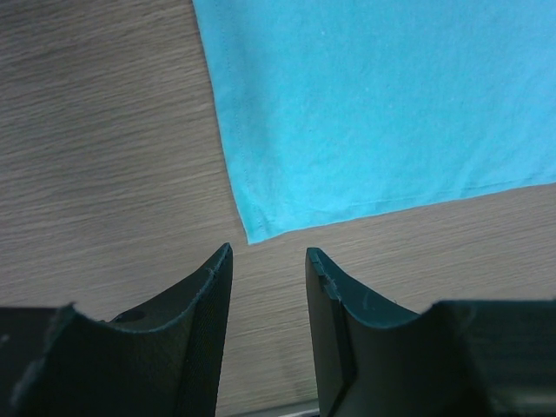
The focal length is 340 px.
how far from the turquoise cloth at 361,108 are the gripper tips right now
106 millimetres
